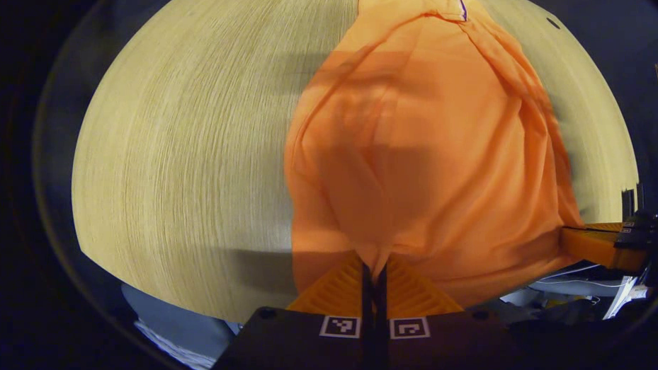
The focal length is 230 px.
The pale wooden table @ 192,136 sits 176 millimeters from the camera.
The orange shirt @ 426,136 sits 166 millimeters from the camera.
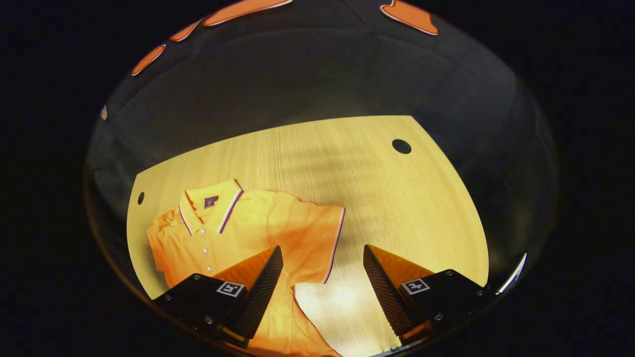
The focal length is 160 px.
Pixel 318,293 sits 195 millimeters from the camera.
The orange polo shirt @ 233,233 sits 250 millimeters from the camera.
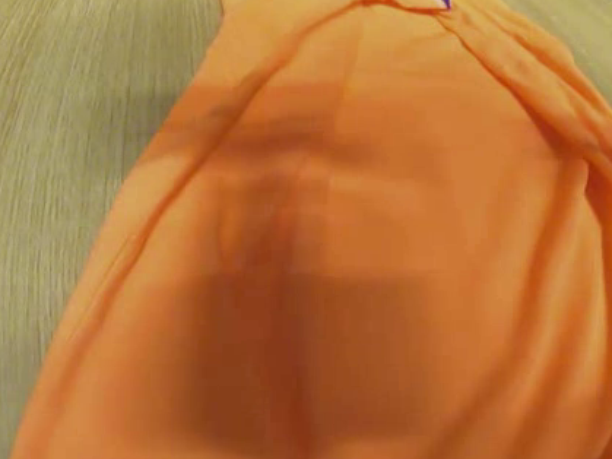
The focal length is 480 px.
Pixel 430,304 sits 177 millimeters from the camera.
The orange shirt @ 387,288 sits 177 millimeters from the camera.
